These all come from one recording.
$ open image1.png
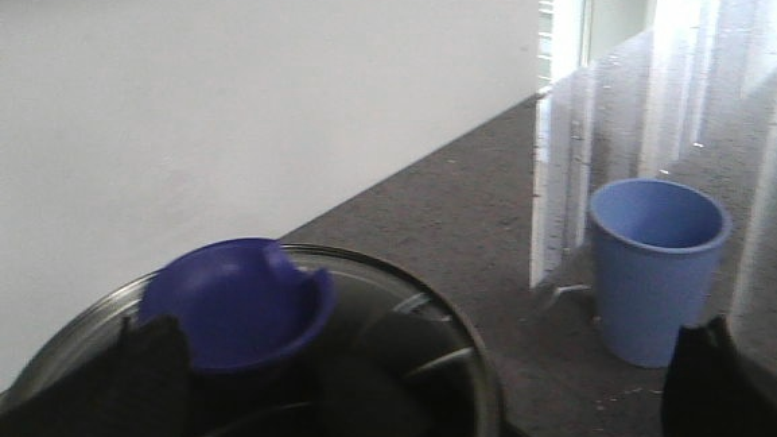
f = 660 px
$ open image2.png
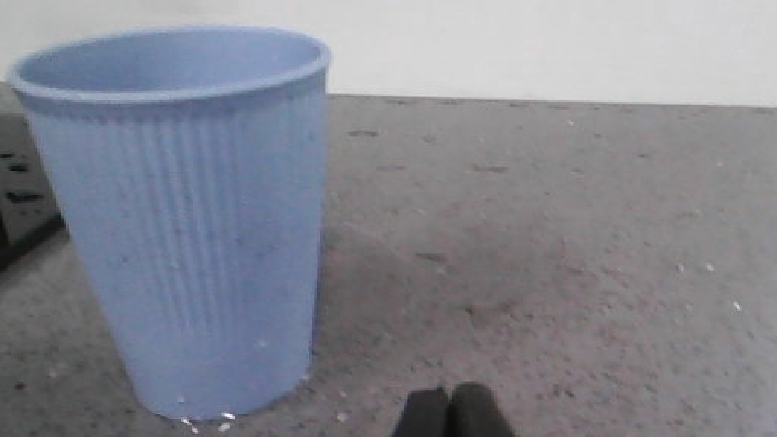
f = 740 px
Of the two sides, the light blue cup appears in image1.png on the right.
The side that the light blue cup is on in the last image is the left.
